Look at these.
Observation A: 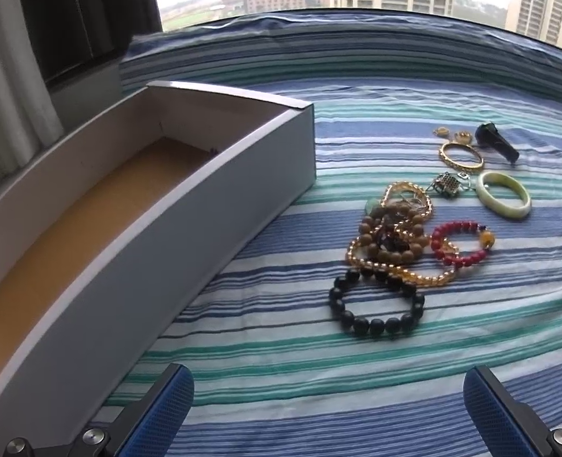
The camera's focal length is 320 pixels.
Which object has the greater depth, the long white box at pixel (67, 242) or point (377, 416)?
the long white box at pixel (67, 242)
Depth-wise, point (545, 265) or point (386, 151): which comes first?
point (545, 265)
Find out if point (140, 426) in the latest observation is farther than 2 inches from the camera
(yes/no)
yes
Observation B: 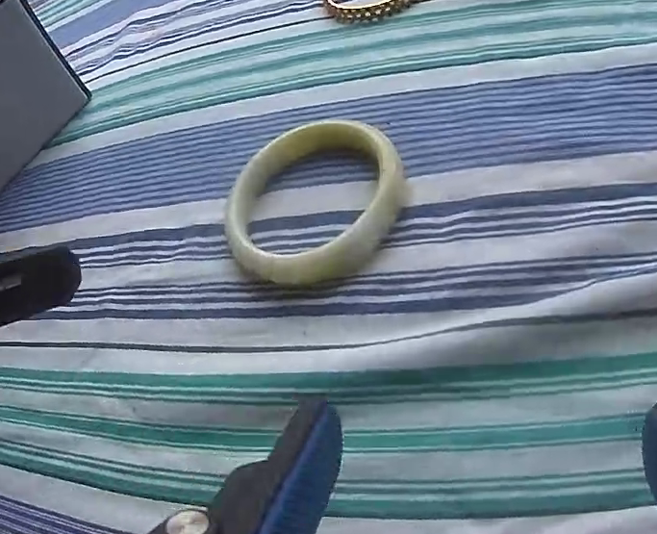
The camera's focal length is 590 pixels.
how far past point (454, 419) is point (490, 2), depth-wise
4 inches
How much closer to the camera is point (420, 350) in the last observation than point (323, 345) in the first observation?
2 inches
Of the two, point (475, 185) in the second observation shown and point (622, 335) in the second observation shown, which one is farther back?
point (475, 185) in the second observation shown
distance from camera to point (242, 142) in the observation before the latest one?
11 inches
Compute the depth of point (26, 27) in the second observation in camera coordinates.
13 inches
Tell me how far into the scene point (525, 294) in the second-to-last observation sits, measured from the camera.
9 inches
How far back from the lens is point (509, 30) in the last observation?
10 inches
